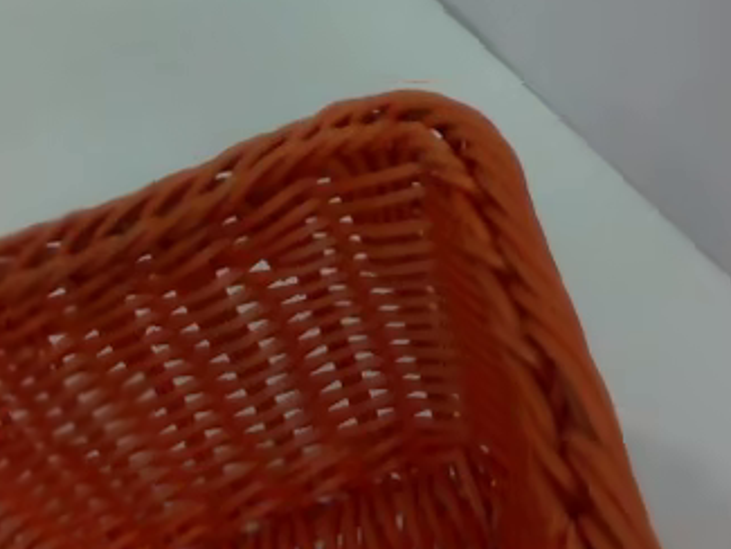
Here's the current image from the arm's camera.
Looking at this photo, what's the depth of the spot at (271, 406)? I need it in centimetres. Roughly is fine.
35 cm
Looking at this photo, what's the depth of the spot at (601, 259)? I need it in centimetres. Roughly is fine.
44 cm
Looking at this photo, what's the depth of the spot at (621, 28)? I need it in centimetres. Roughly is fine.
42 cm
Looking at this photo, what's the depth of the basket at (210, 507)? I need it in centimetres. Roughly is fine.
36 cm
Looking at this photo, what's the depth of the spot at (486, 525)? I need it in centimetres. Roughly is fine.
36 cm
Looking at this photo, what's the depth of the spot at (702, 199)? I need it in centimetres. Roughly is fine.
42 cm
